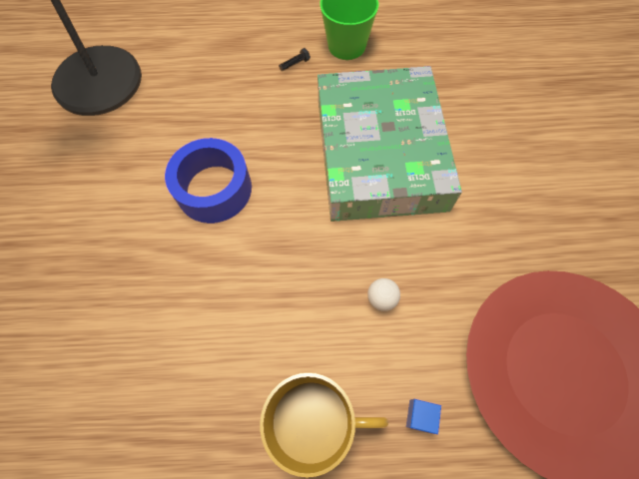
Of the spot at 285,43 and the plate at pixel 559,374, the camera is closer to the plate at pixel 559,374.
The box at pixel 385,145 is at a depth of 0.551 m.
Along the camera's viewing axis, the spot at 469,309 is 0.521 m out.
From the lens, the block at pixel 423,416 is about 0.446 m away.
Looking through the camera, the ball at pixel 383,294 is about 0.490 m away.
